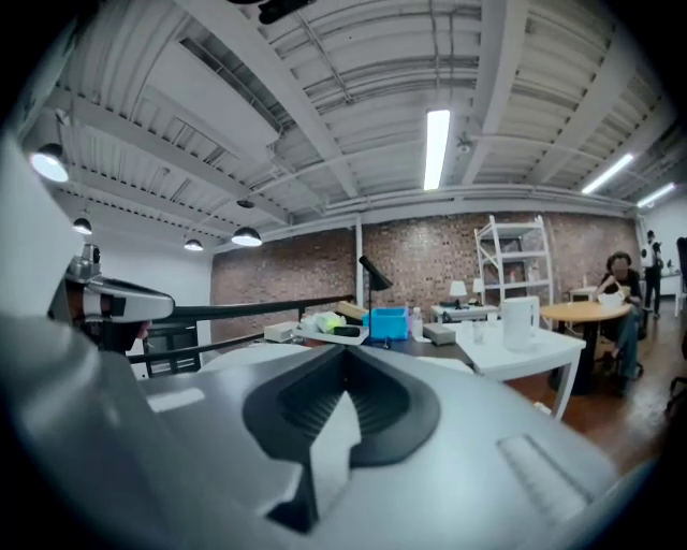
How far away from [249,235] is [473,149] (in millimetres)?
3468

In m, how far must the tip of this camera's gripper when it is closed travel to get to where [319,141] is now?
2.13

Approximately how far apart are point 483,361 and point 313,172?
9.847 feet

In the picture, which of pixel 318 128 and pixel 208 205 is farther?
pixel 208 205

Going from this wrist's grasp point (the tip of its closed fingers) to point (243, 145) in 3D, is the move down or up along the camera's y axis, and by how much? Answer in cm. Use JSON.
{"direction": "up", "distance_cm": 145.7}

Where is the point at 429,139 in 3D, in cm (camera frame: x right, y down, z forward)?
(78.1, -118.9, 116.5)

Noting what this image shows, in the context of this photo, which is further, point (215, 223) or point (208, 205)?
point (215, 223)

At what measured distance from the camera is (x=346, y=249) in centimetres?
329.2

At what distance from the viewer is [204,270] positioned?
486.5 centimetres

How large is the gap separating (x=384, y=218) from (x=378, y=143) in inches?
55.72

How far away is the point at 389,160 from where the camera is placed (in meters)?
2.19

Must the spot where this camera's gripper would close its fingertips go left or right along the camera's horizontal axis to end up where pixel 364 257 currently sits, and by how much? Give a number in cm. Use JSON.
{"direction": "right", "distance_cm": 9.9}

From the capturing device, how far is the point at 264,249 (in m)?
4.19

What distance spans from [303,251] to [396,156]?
8.850ft

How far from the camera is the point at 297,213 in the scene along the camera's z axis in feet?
12.95

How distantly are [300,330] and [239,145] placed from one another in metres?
2.08

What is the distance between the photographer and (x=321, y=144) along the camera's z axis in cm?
163.5

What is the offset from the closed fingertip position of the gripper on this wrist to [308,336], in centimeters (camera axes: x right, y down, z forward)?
(-18.4, 30.6, 68.2)

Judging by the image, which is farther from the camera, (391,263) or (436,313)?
(391,263)

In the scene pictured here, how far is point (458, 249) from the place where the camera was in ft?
8.20

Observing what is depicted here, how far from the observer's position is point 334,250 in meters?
3.39

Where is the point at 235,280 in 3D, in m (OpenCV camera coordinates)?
(-3.459, 0.423, 4.518)

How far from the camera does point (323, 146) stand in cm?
167.1

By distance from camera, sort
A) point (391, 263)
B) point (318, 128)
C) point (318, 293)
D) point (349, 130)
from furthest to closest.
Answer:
1. point (318, 293)
2. point (391, 263)
3. point (349, 130)
4. point (318, 128)

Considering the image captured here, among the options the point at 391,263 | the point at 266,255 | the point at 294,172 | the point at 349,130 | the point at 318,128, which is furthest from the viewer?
the point at 266,255

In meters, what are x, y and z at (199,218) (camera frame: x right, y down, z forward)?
(-3.846, -1.284, 3.298)

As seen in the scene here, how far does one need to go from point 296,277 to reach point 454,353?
3.44 m
